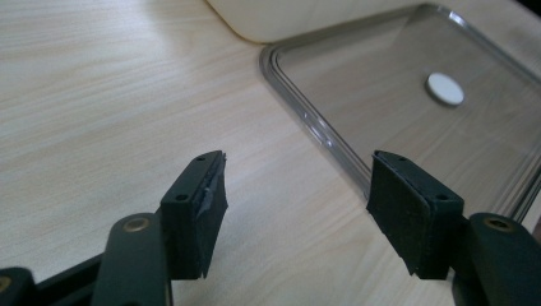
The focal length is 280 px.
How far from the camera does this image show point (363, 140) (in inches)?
7.61

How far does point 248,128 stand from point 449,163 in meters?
0.152

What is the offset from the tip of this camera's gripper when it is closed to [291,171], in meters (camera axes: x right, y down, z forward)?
(0.003, 0.003, 0.052)

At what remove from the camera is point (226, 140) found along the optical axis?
0.540 ft

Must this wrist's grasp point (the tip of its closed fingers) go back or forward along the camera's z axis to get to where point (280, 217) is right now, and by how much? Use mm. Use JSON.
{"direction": "forward", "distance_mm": 36}

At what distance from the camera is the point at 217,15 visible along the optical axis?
22.1cm

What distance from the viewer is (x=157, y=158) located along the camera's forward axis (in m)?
0.148

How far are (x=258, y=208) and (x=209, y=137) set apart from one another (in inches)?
2.00

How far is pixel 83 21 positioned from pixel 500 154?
1.082 feet

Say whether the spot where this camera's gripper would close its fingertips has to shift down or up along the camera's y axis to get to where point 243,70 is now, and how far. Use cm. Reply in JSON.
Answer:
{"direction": "up", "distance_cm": 6.6}

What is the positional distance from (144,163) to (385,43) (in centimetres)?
24.4

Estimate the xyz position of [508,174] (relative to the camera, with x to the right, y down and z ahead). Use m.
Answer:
(0.188, 0.016, 0.217)

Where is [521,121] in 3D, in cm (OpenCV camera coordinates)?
(23.8, -3.0, 26.1)

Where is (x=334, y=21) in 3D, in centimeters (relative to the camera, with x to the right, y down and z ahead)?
(5.8, -12.0, 25.1)

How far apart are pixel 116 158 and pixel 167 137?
28 mm

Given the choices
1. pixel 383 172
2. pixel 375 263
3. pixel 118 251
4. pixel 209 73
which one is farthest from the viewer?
pixel 209 73

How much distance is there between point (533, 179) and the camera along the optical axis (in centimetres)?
22.3

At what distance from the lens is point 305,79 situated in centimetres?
21.0

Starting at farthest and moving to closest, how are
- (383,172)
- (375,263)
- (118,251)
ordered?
(375,263) > (383,172) > (118,251)

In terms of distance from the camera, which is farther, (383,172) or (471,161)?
(471,161)

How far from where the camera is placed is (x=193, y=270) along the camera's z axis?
72mm

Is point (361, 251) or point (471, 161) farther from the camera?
point (471, 161)

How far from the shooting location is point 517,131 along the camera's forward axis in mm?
250

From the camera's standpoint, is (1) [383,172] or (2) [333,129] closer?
(1) [383,172]

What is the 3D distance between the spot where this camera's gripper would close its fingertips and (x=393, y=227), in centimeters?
4.3

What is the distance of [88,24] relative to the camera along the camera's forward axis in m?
0.182

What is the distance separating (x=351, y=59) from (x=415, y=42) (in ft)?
0.322
